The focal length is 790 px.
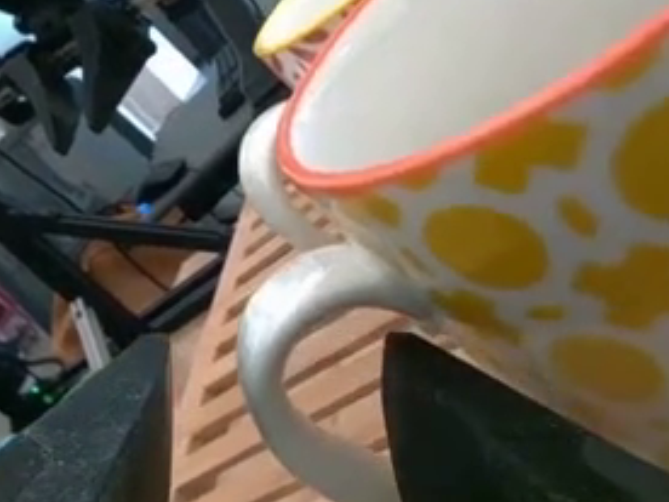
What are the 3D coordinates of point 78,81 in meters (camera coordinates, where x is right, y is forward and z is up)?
(-0.178, 0.518, 0.118)

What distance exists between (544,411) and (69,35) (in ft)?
1.604

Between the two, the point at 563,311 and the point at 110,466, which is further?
the point at 563,311

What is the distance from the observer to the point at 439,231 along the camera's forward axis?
0.087 meters

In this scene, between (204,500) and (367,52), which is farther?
(204,500)

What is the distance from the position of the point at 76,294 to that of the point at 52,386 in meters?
0.227

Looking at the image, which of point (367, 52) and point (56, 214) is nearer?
point (367, 52)

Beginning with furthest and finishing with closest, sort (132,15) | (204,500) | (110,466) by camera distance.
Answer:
(132,15) → (204,500) → (110,466)

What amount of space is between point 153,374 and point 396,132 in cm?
6.2

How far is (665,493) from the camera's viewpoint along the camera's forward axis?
6.8 centimetres

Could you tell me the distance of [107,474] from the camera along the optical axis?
6.5 cm

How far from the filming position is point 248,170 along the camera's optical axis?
0.169m

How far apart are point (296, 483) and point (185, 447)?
8.4 centimetres

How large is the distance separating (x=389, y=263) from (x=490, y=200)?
2.2 centimetres

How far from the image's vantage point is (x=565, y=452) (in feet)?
0.245

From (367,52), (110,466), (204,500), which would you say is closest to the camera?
(110,466)

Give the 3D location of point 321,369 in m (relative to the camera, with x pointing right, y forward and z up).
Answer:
(-0.006, 0.285, -0.043)

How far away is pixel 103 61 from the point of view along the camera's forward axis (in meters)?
0.480

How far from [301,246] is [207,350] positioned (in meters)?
0.210

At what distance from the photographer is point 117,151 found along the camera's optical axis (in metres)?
1.691

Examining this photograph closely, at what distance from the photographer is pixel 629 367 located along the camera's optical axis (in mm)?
93

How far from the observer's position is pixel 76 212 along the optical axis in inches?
35.67

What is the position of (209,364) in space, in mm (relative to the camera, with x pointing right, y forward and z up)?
(-58, 354, -52)
